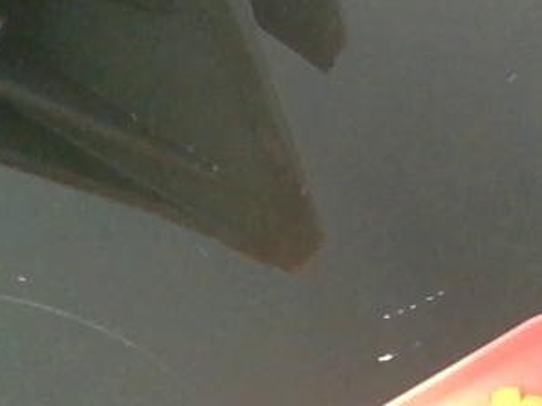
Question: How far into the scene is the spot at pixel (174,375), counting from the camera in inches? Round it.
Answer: 12

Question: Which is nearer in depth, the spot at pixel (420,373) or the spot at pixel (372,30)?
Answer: spot at pixel (420,373)

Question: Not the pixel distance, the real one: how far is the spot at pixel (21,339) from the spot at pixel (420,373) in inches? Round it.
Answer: 6

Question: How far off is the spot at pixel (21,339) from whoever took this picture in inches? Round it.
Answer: 13

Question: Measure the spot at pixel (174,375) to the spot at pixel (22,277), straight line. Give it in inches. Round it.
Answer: 4

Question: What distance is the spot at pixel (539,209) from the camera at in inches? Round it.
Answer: 14

